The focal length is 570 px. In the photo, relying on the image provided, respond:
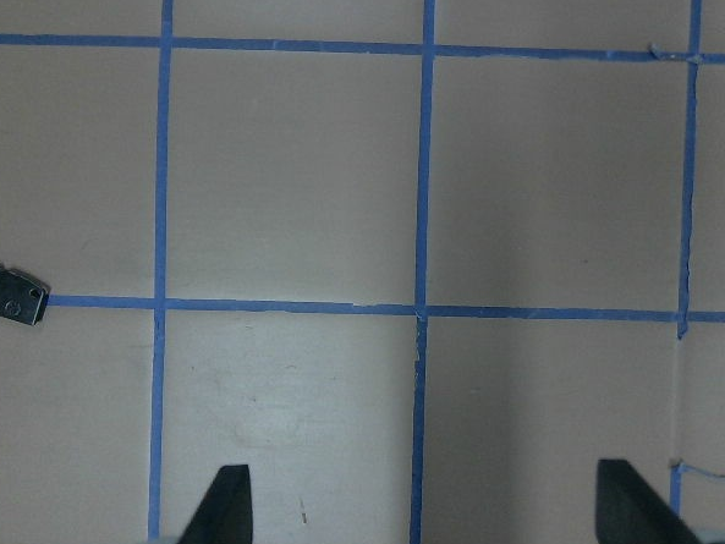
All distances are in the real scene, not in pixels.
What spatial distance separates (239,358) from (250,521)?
0.388 meters

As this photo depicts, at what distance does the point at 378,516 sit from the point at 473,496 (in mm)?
90

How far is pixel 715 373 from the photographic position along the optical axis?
1.702 ft

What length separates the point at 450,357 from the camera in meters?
0.522

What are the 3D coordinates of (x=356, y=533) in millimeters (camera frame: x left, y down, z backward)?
(6, 243, -526)

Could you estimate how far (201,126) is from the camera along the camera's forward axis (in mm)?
522

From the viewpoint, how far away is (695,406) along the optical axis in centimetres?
51.9

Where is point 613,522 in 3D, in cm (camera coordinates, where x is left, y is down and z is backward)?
(-6.0, 6.0, -13.3)

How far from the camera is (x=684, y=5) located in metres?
0.514

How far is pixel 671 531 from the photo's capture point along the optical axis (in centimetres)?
10.9

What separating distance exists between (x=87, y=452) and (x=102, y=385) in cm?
6.4

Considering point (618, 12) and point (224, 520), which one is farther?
point (618, 12)

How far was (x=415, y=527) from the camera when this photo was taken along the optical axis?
20.68 inches

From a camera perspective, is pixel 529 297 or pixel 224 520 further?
pixel 529 297

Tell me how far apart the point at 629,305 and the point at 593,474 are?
6.35 inches

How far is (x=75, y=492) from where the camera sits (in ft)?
1.737

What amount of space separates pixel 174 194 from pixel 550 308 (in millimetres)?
362

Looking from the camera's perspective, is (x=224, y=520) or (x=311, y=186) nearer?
(x=224, y=520)

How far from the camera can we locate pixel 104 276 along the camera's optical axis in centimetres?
52.6

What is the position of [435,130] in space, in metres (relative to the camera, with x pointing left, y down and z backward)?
(-0.067, -0.130, -0.519)

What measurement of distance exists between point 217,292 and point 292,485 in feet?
0.629
